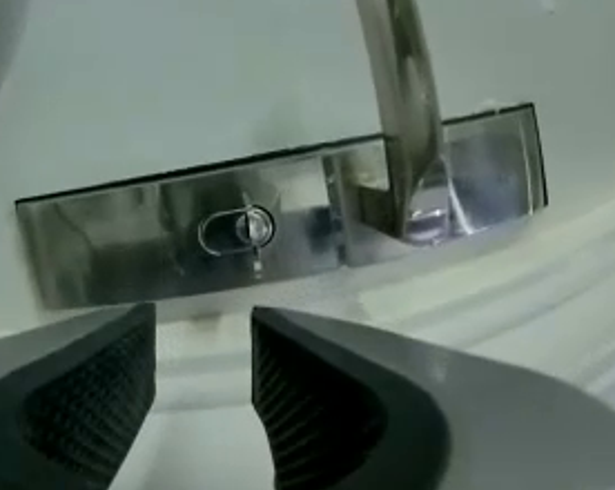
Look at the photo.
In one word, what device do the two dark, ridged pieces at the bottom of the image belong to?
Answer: Gripper
Find the depth of the surface at <268, 295>.
Answer: Around 18.1 centimetres
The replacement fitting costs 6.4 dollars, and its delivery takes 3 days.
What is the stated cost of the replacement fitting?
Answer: 6.4 dollars
please estimate depth for the point seen at <248, 237>
Answer: Around 17.1 centimetres
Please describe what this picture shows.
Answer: A shiny metal plate with an oval slot and a curved metal bar lies against a pale surface, with two dark, ridged gripper fingers in the foreground.
Which has more distance from the camera: the surface at <402, 41> or the lock plate seen at <154, 226>?
Answer: The lock plate seen at <154, 226>
is the surface at <328, 194> nearer to camera compared to the surface at <92, 453>
Answer: No
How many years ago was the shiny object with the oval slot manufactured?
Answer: The photo cannot show this.
